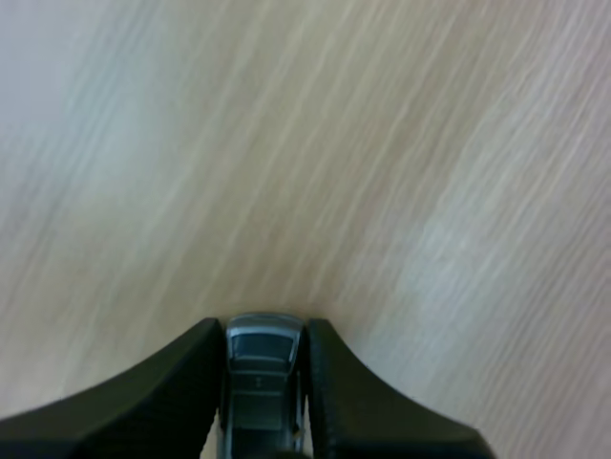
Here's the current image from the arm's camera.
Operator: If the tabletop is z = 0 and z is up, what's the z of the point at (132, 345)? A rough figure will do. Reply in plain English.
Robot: It's 0 cm up.
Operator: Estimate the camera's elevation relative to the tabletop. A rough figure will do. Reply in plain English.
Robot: It's 10 cm up.
